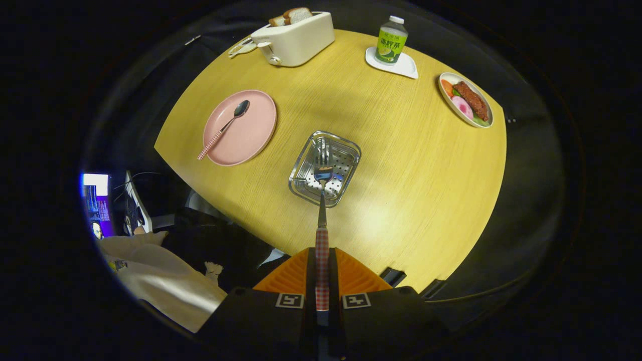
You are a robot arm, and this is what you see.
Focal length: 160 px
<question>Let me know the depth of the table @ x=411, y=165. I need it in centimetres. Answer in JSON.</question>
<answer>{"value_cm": 28.6}</answer>
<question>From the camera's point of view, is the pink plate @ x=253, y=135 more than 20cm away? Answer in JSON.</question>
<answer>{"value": true}</answer>
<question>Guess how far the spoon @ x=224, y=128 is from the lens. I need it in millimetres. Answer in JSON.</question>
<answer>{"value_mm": 315}</answer>
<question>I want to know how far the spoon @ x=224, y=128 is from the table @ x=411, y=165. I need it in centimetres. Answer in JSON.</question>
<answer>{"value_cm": 42.4}</answer>
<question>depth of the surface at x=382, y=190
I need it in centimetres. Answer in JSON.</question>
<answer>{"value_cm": 29.0}</answer>
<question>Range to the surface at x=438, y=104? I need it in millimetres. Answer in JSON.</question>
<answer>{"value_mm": 282}</answer>
